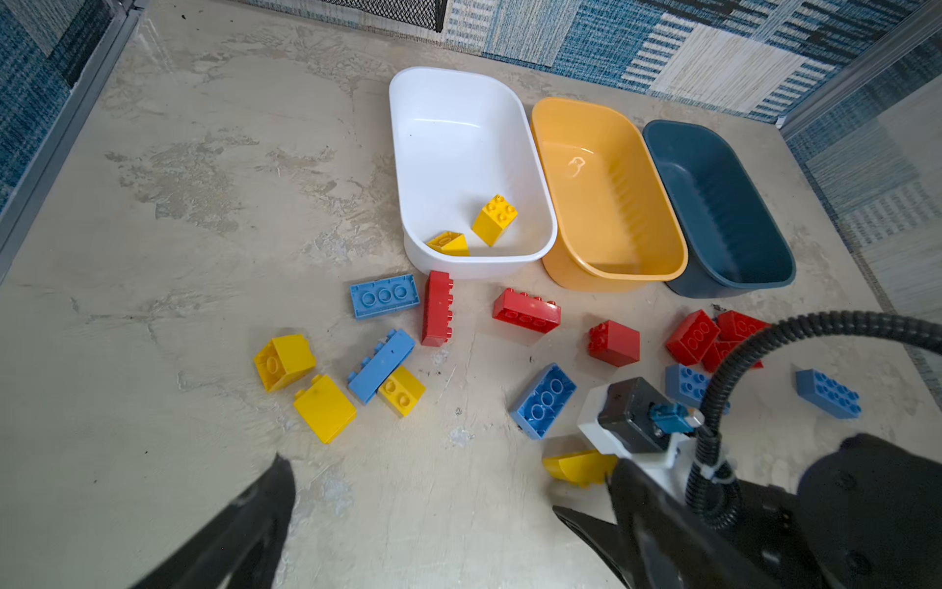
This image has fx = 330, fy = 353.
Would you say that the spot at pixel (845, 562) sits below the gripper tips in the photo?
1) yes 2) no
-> 1)
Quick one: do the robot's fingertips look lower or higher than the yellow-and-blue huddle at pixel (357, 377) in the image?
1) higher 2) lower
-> 2)
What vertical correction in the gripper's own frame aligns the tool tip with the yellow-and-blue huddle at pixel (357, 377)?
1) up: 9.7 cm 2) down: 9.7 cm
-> 2)
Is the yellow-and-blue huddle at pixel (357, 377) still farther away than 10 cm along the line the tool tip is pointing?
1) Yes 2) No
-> 1)
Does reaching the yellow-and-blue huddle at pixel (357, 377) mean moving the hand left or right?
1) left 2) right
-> 1)
